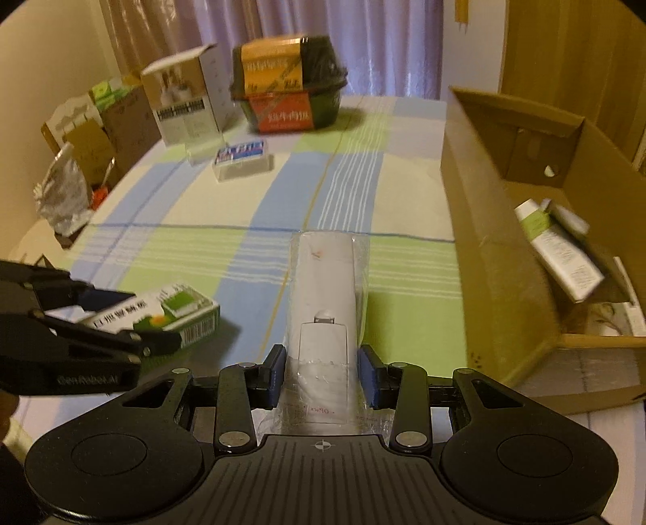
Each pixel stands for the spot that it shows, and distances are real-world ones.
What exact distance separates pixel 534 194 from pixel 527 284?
1.057 ft

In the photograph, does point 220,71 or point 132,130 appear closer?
point 220,71

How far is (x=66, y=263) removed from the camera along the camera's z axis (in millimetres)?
359

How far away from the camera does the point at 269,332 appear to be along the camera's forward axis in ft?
0.85

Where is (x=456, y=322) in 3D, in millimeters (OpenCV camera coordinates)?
(117, 37, 246)

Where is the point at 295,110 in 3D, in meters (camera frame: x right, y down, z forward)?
(-0.046, -0.284, 0.450)

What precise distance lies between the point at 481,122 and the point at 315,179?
0.775ft

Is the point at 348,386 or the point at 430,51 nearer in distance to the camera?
the point at 348,386

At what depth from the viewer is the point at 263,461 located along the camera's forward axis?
0.168 ft

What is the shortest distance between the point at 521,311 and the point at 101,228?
55.2 centimetres

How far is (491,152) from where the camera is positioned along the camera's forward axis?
1.098ft

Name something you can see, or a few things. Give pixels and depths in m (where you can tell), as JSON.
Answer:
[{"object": "clear plastic bag", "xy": [327, 291]}, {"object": "white-and-green tube", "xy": [561, 250], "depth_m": 0.131}]

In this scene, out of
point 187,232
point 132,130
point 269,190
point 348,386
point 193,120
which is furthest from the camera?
point 132,130

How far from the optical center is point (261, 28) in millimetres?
1033

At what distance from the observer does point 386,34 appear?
1022mm

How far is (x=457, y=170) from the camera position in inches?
10.83

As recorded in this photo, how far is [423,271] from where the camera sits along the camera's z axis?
0.934 ft

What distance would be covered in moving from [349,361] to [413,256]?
0.622ft
